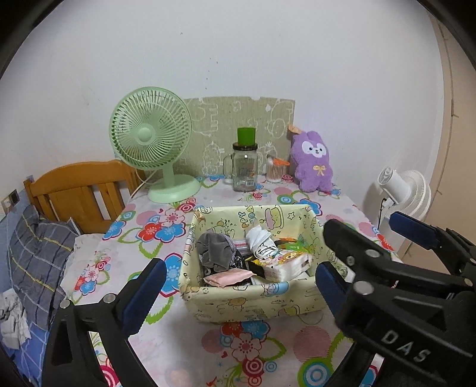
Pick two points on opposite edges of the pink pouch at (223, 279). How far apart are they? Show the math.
True size ~ 4.9 cm
Opposite edges: (208, 284), (250, 271)
Size in pixels = sqrt((250 - 208)**2 + (284 - 271)**2) = 44 px
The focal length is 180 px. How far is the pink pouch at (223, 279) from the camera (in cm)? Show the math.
Distance from the camera = focal length * true size / size in pixels = 180 * 4.9 / 44 = 20.0 cm
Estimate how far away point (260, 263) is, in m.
0.215
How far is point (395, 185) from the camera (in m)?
0.532
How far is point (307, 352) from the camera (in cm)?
17.4
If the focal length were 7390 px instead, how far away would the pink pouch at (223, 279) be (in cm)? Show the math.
Distance from the camera = focal length * true size / size in pixels = 7390 * 4.9 / 44 = 823.0 cm
